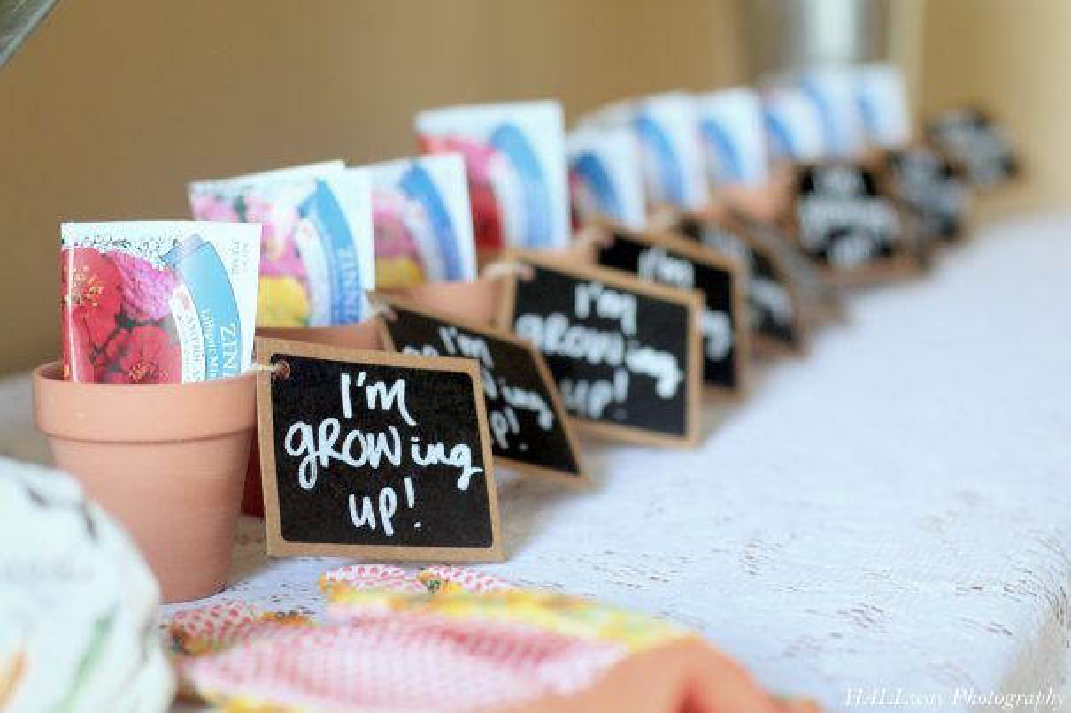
Looking at the clay flower pot seen at (158, 466), how wide is it? [meters] Tell me briefly. Looks like 0.104 m.
narrower than 0.05 m, the chalkboard tag seen at (374, 455)? True or false? false
How wide is the seed packet seen at (158, 301), so I know how far to open the claw? [meters] Tell me briefly. roughly 0.080 m
What's the spatial distance between the seed packet seen at (158, 301) and the pot rim seen at (142, 409)? [meters] Tell me briefly. Around 0.052 m, point to point.
